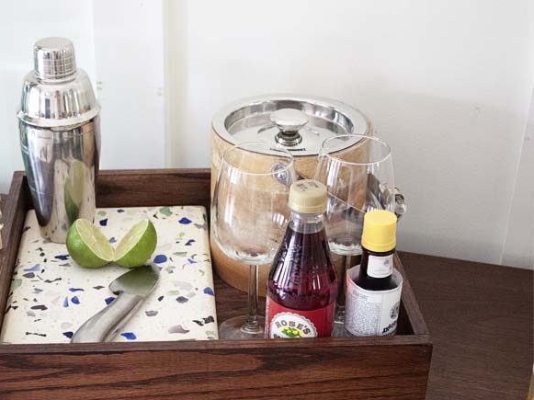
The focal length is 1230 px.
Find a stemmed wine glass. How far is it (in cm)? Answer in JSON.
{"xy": [250, 218], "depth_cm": 122.1}
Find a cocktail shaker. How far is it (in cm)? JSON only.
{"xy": [60, 138], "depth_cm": 138.2}
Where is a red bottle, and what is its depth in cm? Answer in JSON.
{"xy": [302, 271], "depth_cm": 118.8}
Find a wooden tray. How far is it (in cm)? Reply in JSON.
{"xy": [183, 360], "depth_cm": 118.8}
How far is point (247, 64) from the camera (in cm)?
148.4
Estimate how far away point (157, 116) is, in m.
1.527
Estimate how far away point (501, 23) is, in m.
1.377
